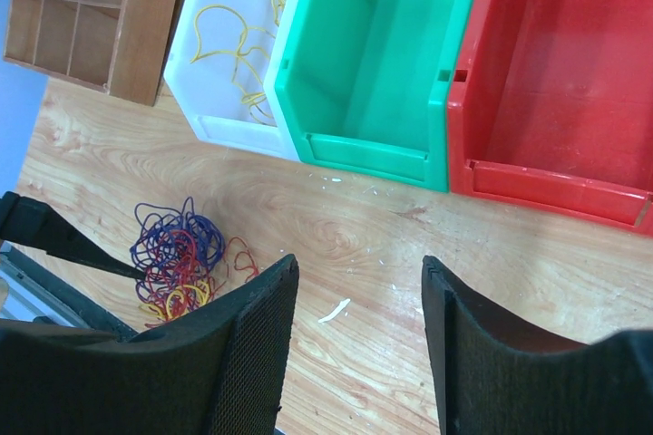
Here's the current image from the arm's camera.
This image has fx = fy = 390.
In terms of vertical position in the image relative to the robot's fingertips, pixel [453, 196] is further up.
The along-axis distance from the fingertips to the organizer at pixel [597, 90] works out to 0.14 m.
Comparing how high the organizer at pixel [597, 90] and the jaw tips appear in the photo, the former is higher.
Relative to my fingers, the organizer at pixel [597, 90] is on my right.
